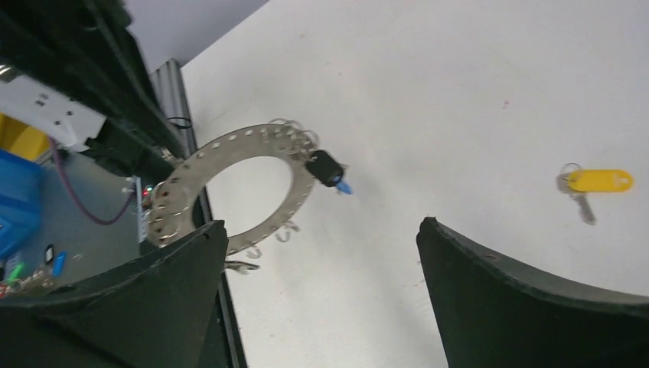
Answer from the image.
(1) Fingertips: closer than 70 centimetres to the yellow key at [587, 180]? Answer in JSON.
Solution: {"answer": true}
